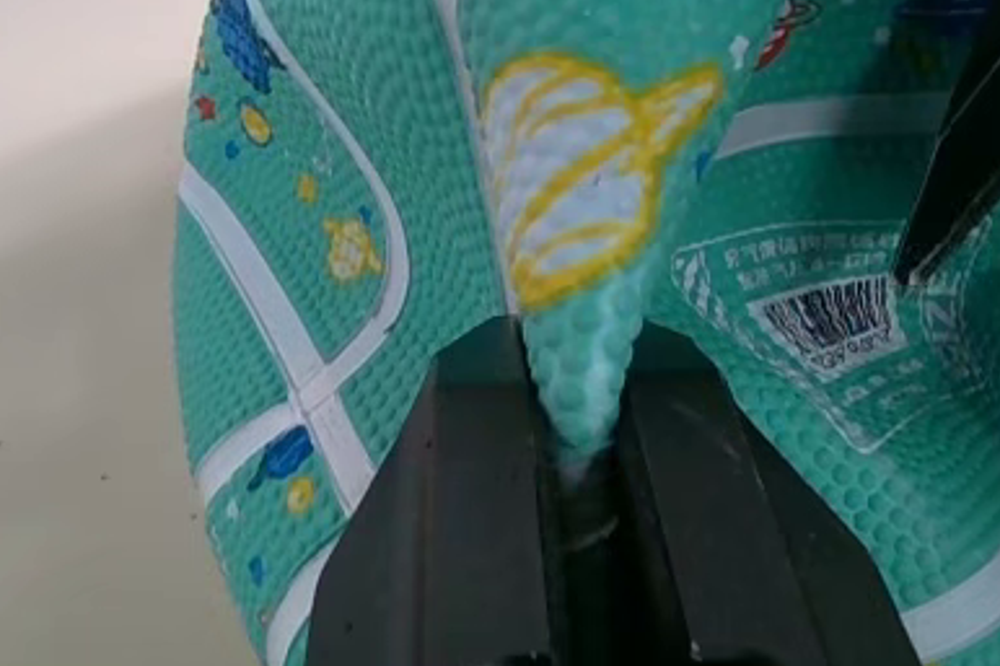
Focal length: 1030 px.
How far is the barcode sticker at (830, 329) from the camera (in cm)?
14.7
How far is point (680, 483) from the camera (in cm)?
6.6
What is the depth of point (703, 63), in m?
0.08
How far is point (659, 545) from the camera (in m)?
0.06
